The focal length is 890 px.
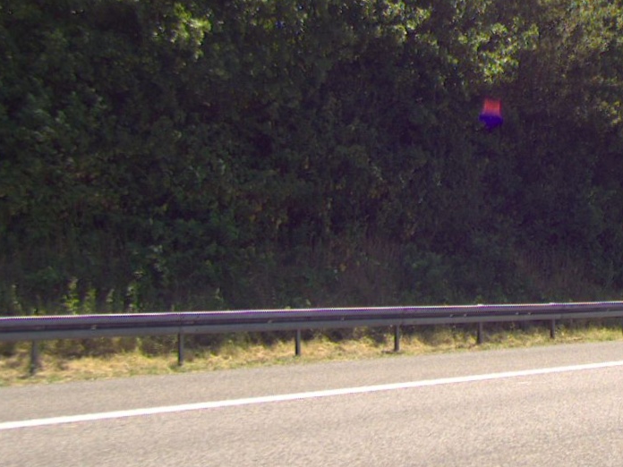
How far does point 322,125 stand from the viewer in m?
19.7

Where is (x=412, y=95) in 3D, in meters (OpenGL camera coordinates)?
(2.45, 3.20, -21.32)

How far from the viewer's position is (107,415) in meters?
8.98

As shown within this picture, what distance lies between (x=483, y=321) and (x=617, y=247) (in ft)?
31.0

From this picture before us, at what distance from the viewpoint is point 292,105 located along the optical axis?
19298mm

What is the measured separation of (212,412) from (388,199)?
1160 cm

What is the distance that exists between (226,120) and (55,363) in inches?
275

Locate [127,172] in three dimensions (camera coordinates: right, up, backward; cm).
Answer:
(-334, 109, -1746)

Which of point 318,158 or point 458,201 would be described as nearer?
point 318,158

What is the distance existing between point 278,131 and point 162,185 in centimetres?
312

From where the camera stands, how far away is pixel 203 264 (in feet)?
56.7

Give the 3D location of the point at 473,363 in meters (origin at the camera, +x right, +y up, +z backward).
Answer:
(2.35, -1.82, -12.71)

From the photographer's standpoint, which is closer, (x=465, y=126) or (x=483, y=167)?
(x=483, y=167)

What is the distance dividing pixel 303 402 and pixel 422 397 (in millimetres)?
1283

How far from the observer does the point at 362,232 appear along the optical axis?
779 inches

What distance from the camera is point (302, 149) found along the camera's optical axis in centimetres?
1932

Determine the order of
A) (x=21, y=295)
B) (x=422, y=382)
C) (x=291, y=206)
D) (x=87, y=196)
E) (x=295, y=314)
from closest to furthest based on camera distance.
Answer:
(x=422, y=382), (x=295, y=314), (x=21, y=295), (x=87, y=196), (x=291, y=206)

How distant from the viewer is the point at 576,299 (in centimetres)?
2022

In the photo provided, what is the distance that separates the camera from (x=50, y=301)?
15228mm

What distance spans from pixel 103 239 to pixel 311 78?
592 centimetres

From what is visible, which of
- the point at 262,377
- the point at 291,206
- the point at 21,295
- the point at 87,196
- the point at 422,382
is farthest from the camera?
the point at 291,206

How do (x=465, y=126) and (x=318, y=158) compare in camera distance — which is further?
(x=465, y=126)

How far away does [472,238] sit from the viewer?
21.5m
